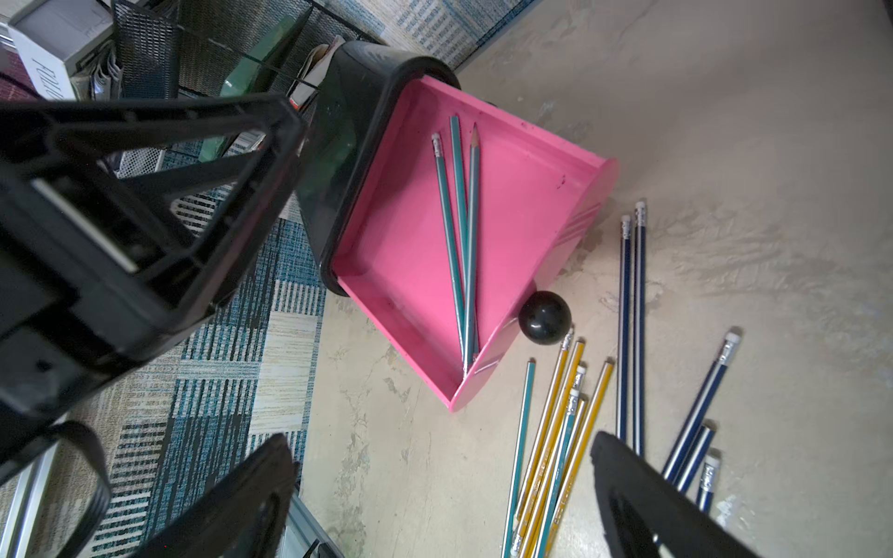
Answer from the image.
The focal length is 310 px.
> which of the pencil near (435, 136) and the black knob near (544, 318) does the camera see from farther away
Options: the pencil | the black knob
the pencil
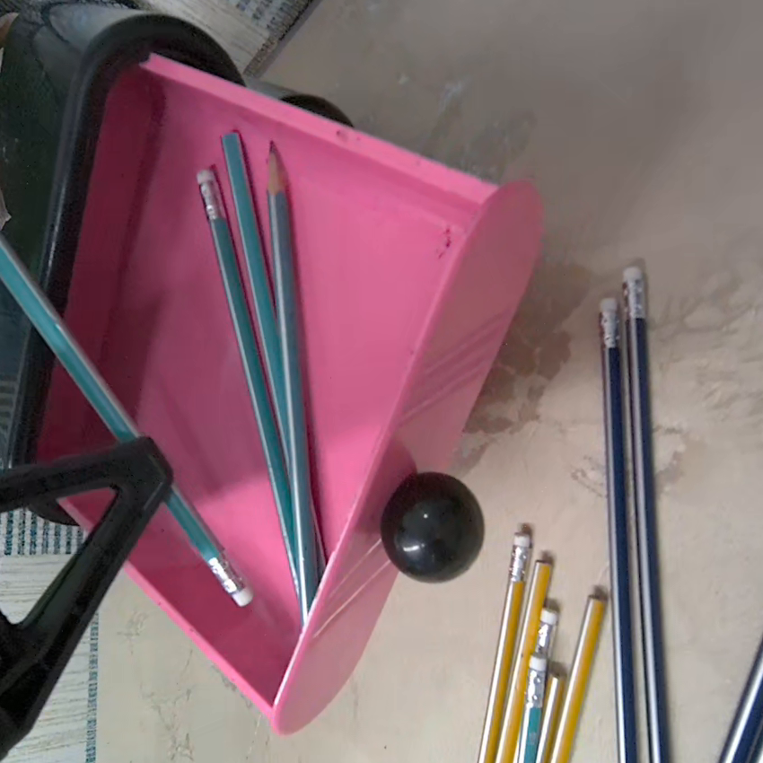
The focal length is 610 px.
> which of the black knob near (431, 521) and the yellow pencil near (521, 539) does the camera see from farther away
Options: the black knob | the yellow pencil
the yellow pencil
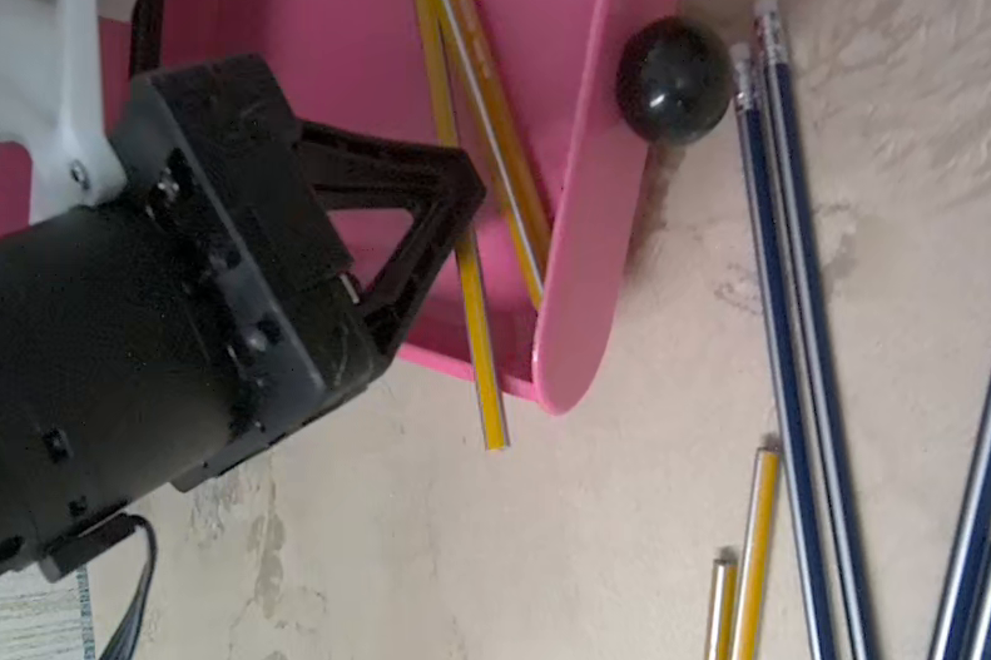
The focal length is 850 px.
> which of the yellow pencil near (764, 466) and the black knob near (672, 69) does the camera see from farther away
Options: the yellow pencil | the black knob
the yellow pencil
